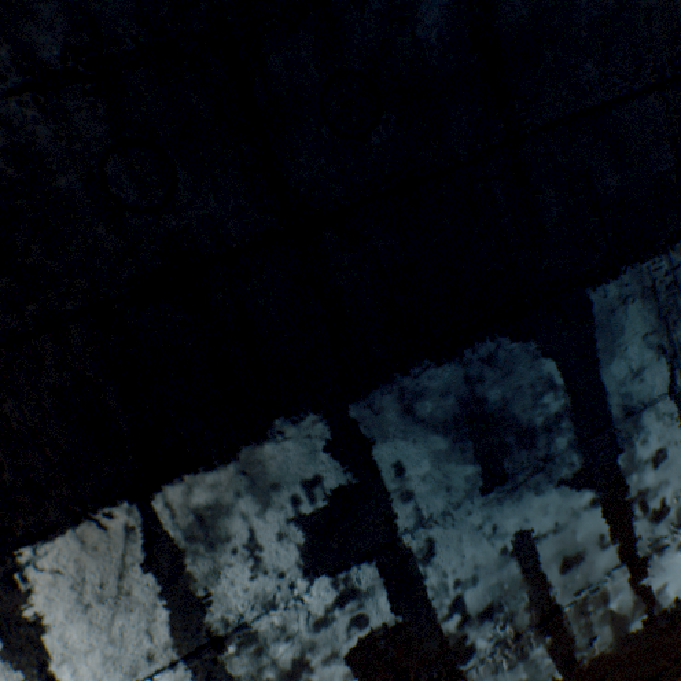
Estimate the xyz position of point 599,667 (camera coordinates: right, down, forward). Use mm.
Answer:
(602, 753, 1090)

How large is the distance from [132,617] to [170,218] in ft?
2.37

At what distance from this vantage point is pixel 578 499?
3.36 ft

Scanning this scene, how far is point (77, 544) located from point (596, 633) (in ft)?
3.72

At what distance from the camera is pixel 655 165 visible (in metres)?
0.95

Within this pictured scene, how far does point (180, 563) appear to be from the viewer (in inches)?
33.7

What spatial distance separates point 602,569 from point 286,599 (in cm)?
72

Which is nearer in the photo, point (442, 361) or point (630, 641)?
point (442, 361)

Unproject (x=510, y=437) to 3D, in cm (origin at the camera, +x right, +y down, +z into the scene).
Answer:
(37, 20, 97)

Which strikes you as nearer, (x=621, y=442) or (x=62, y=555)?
(x=62, y=555)

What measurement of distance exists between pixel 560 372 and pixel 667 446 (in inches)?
13.8

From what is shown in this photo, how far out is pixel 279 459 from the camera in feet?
2.85

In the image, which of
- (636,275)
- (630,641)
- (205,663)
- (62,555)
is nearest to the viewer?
(62,555)

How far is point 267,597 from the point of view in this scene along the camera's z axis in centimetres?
90

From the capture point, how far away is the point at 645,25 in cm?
86

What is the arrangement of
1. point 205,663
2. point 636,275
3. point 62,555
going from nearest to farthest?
1. point 62,555
2. point 205,663
3. point 636,275

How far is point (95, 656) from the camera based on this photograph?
0.85 metres

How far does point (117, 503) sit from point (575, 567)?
3.23ft

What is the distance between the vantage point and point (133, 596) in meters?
0.85

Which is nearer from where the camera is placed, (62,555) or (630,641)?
(62,555)

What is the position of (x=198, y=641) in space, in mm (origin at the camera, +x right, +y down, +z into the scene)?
(-267, 559, 883)

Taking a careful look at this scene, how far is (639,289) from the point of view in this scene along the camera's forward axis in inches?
38.9

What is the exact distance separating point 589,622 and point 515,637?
0.19 meters
